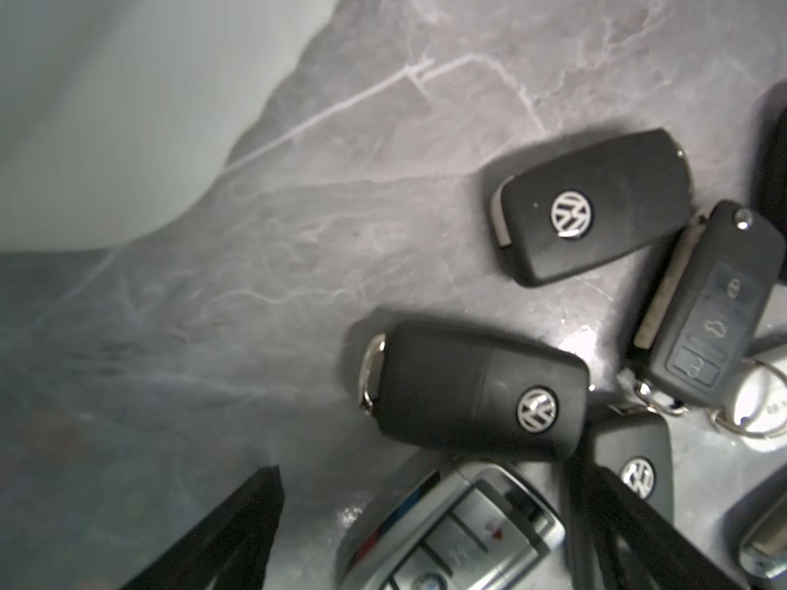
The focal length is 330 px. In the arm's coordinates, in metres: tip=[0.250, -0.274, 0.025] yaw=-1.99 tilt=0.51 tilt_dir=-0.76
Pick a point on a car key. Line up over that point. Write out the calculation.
Car key: pixel (487, 394)
Spot straight below the gripper: (438, 475)
Gap right in the image ≈ 0.013 m
Gap up in the image ≈ 0.024 m
Image right, in the arm's axes = (cos(yaw), sin(yaw)) = (cos(-1.99), sin(-1.99)) = (-0.407, -0.913)
Image up, in the arm's axes = (-sin(yaw), cos(yaw)) = (0.913, -0.407)
Move = gap right × image right + gap up × image up = 0.013 × (-0.407, -0.913) + 0.024 × (0.913, -0.407) = (0.017, -0.022) m
Target = tip + move = (0.250, -0.274) + (0.017, -0.022) = (0.267, -0.296) m
Length of the move = √(0.017² + (-0.022)²) = 0.028 m
Lined up already (within 0.02 m)? 0.028 ≥ 0.02, so no
